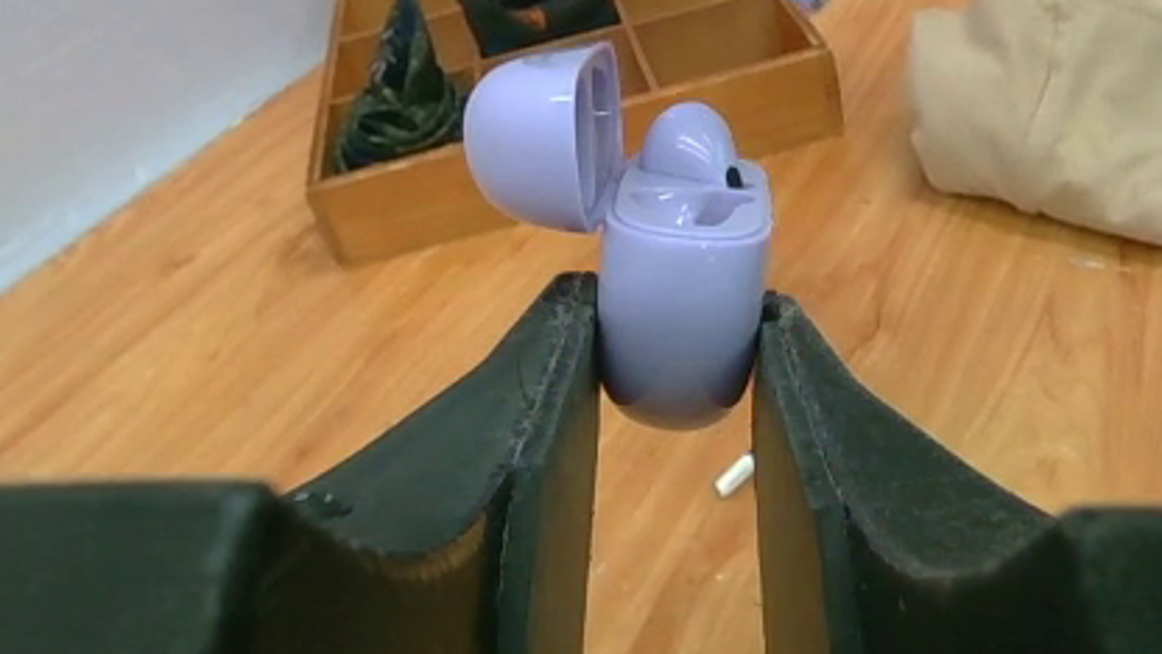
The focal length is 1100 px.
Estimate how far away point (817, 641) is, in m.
0.070
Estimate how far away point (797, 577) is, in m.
0.082
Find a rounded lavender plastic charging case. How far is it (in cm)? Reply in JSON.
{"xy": [680, 213], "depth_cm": 12.7}
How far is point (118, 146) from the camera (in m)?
0.668
